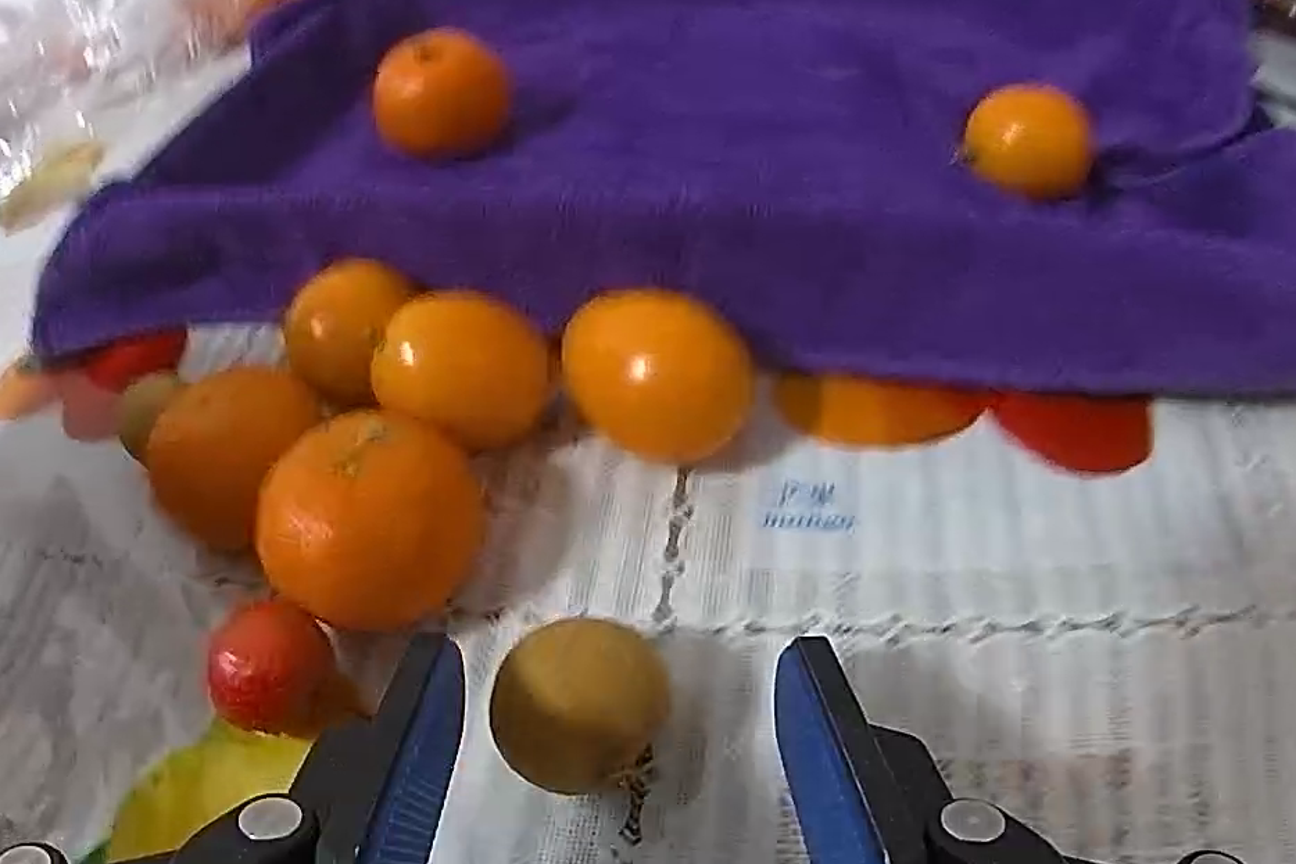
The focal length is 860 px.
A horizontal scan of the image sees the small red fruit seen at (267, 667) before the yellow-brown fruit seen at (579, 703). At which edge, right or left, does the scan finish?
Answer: Right
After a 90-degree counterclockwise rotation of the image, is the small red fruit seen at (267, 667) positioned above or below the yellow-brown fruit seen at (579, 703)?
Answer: Below
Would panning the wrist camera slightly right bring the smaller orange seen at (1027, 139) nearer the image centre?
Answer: Yes
